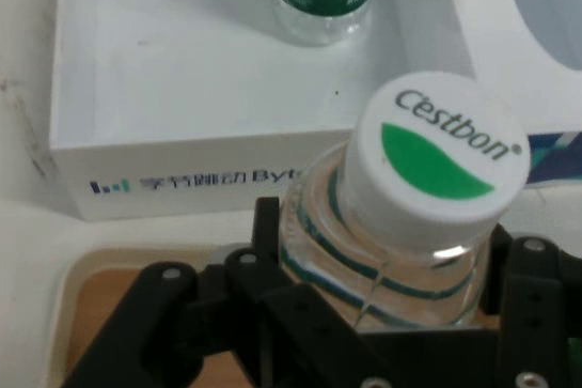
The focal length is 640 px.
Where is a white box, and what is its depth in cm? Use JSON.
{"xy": [185, 101], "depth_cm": 37.1}
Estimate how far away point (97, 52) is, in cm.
38.5
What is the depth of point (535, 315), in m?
0.110
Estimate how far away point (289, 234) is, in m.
0.156
